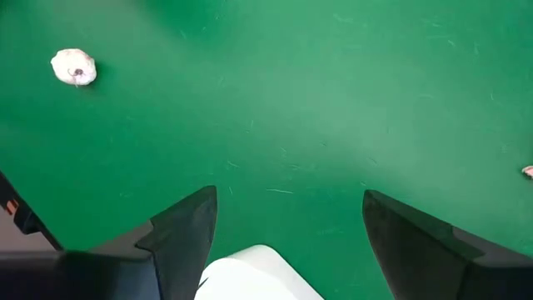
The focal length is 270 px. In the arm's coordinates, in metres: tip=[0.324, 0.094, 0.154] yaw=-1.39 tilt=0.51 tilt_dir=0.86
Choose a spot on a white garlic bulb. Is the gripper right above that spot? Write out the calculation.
White garlic bulb: at (72, 63)
Where the gripper would land: (333, 176)
Offset right in the image ≈ -0.300 m
Offset up in the image ≈ 0.130 m
Image right, in the arm's axes = (cos(yaw), sin(yaw)) = (cos(-1.39), sin(-1.39)) = (0.180, -0.984)
Image up, in the arm's axes = (-sin(yaw), cos(yaw)) = (0.984, 0.180)
Move = offset right × image right + offset up × image up = -0.300 × (0.180, -0.984) + 0.130 × (0.984, 0.180) = (0.074, 0.319) m
New position = tip + move = (0.324, 0.094) + (0.074, 0.319) = (0.398, 0.413) m
Distance to move = √(0.074² + 0.319²) = 0.327 m
Lined up (within 0.02 m)? 0.327 ≥ 0.02, so no
